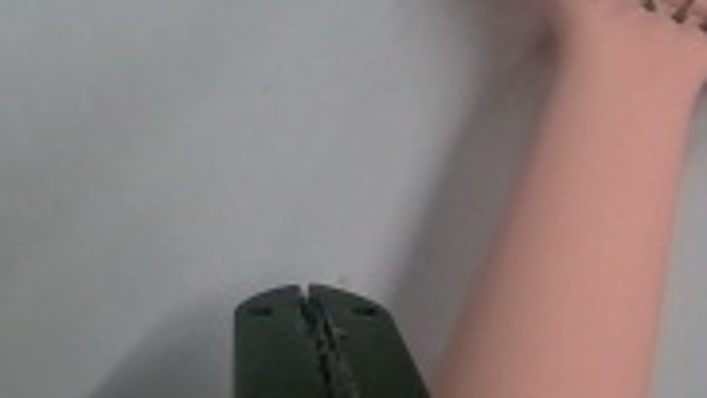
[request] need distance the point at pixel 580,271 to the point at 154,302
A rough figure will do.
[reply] 2 inches
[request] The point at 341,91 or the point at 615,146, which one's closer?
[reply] the point at 615,146
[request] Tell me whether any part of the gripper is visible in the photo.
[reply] Yes, it's visible.
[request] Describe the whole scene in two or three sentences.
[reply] The view is a slightly blurry look at a plain, pale grey surface with soft shadows on it. A dark gripper with a narrow gap between its jaws enters from the bottom edge. Something skin-toned that looks like a forearm runs up the right side, with a few small dark marks near the top right corner.
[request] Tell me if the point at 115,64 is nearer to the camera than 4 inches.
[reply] no
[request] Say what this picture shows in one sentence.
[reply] A dark gripper points over a plain grey surface, with what looks like a bare forearm reaching along the right side.
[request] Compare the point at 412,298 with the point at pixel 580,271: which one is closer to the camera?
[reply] the point at pixel 580,271
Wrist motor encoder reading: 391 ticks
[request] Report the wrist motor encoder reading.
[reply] The wrist motor encoder reads 391 ticks.
